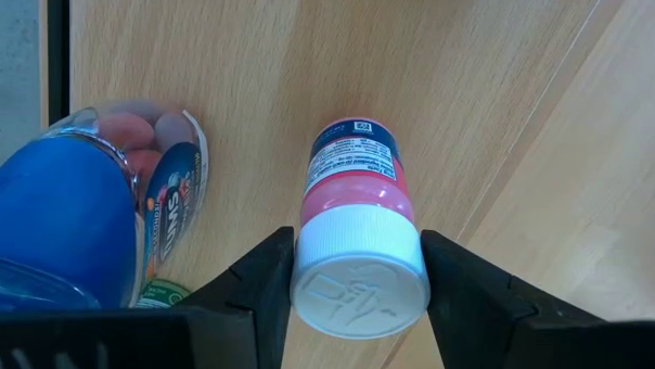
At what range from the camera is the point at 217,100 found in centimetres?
15.3

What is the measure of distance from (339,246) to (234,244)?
0.369ft

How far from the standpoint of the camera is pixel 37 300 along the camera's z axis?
0.284 ft

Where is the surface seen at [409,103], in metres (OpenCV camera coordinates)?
(0.036, -0.035, 0.153)

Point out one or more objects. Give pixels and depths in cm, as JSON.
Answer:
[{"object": "pink bottle", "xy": [357, 247], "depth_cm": 8.5}]

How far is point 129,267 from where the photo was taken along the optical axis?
0.105m

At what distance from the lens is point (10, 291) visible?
85 mm

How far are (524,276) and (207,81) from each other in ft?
0.787

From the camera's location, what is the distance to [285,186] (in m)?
0.170

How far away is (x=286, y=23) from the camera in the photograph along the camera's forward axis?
14.0 centimetres

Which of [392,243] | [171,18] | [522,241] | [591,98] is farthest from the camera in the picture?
[522,241]

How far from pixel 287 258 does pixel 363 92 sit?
0.090 metres

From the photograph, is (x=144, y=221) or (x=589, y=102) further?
(x=589, y=102)

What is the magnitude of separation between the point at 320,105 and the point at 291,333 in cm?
13.8

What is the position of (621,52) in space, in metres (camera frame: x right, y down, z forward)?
(0.157, -0.070, 0.184)

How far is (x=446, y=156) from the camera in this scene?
0.164 m

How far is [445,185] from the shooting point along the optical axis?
170mm

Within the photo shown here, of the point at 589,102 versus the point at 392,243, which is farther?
the point at 589,102
